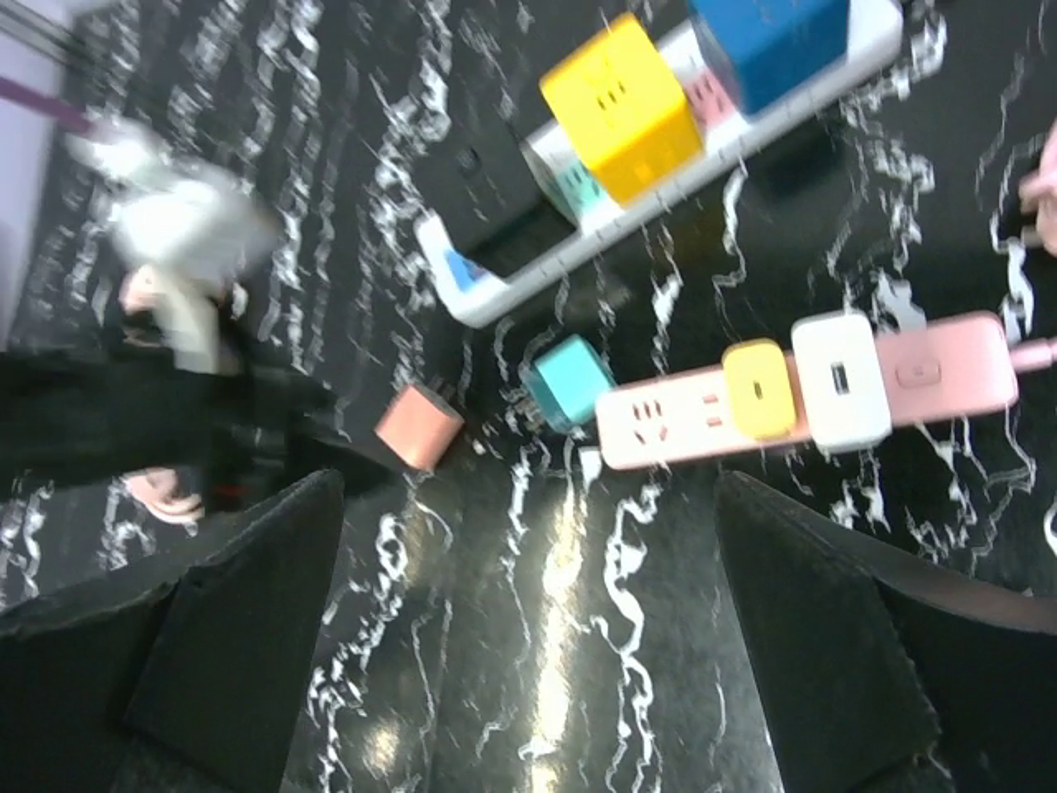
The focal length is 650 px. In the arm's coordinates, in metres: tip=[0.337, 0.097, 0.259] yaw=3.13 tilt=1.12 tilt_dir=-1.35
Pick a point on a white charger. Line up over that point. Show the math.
White charger: pixel (834, 347)
Going straight down, the gripper lands at: (715, 513)
Offset right in the picture ~ 0.069 m
Offset up in the picture ~ 0.066 m
Picture right, in the arm's axes = (cos(yaw), sin(yaw)) = (cos(3.13), sin(3.13)) = (-1.000, 0.012)
Picture up, in the arm's axes = (-sin(yaw), cos(yaw)) = (-0.012, -1.000)
Move = offset right * picture right + offset up * picture up = 0.069 * (-1.000, 0.012) + 0.066 * (-0.012, -1.000) = (-0.070, -0.065) m
Target = tip + move = (0.337, 0.097) + (-0.070, -0.065) = (0.267, 0.032) m
Distance to move = sqrt((-0.070)**2 + (-0.065)**2) = 0.096 m
Lined up to begin with (within 0.02 m)? 0.096 >= 0.02, so no
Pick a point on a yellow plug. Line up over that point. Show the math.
Yellow plug: pixel (753, 364)
Going straight down, the gripper lands at: (715, 513)
Offset right in the picture ~ 0.034 m
Offset up in the picture ~ 0.065 m
Picture right, in the arm's axes = (cos(yaw), sin(yaw)) = (cos(3.13), sin(3.13)) = (-1.000, 0.012)
Picture up, in the arm's axes = (-sin(yaw), cos(yaw)) = (-0.012, -1.000)
Move = offset right * picture right + offset up * picture up = 0.034 * (-1.000, 0.012) + 0.065 * (-0.012, -1.000) = (-0.035, -0.065) m
Target = tip + move = (0.337, 0.097) + (-0.035, -0.065) = (0.302, 0.032) m
Distance to move = sqrt((-0.035)**2 + (-0.065)**2) = 0.074 m
Lined up to begin with (within 0.02 m)? 0.074 >= 0.02, so no
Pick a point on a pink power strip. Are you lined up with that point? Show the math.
Pink power strip: pixel (948, 370)
Going straight down, the gripper lands at: (715, 513)
Offset right in the picture ~ 0.118 m
Offset up in the picture ~ 0.063 m
Picture right, in the arm's axes = (cos(yaw), sin(yaw)) = (cos(3.13), sin(3.13)) = (-1.000, 0.012)
Picture up, in the arm's axes = (-sin(yaw), cos(yaw)) = (-0.012, -1.000)
Move = offset right * picture right + offset up * picture up = 0.118 * (-1.000, 0.012) + 0.063 * (-0.012, -1.000) = (-0.119, -0.062) m
Target = tip + move = (0.337, 0.097) + (-0.119, -0.062) = (0.218, 0.035) m
Distance to move = sqrt((-0.119)**2 + (-0.062)**2) = 0.134 m
Lined up (within 0.02 m)? 0.134 >= 0.02, so no
